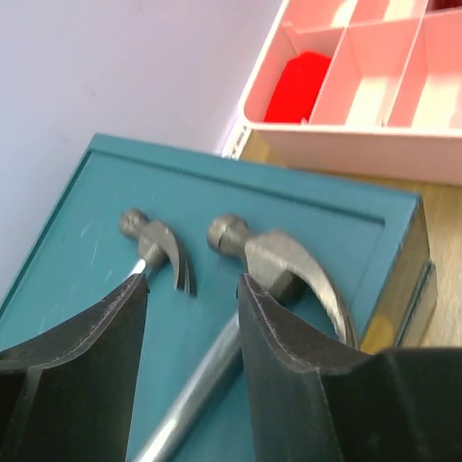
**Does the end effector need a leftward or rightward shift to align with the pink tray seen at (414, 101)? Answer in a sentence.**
To reach the pink tray, the hand has to go right.

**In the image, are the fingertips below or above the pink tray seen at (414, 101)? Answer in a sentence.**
In the image, the fingertips are below the pink tray seen at (414, 101).

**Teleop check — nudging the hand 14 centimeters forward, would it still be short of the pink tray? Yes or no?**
yes

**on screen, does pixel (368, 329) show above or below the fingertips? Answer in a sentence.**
Pixel (368, 329) appears below the fingertips in the photo.

